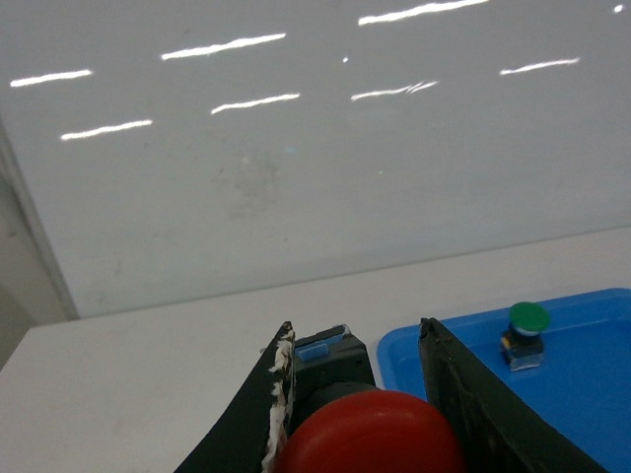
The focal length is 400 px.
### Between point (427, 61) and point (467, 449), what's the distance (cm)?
approximately 53.9 cm

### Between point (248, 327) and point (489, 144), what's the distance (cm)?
approximately 42.4 cm

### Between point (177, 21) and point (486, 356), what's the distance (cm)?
approximately 54.6 cm

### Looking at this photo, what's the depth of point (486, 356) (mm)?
approximately 443 mm

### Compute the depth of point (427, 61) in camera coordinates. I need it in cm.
approximately 52.1 cm

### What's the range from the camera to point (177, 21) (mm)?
approximately 492 mm

